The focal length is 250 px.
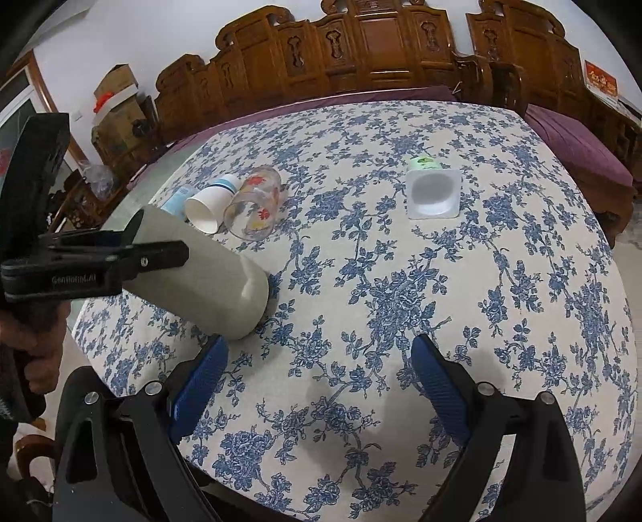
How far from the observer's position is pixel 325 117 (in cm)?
54.4

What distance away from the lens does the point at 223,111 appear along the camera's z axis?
1311 millimetres

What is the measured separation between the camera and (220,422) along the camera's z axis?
0.613 ft

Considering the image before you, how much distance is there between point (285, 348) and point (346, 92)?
1.28m

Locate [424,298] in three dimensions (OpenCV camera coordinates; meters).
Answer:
(0.096, 0.025, 0.211)

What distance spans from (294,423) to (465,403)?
0.15m

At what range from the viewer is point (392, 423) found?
0.514 ft

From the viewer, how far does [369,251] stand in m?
0.26

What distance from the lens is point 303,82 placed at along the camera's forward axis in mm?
1063

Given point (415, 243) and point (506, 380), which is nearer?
point (506, 380)

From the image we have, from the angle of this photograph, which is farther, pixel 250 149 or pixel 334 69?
pixel 334 69

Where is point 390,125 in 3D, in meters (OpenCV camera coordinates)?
(0.147, -0.302, 0.434)

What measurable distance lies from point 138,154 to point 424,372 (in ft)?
7.07

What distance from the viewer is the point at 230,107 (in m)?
1.28

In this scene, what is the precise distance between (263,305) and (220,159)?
51.1 centimetres

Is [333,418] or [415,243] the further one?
[415,243]

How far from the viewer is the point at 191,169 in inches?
23.23
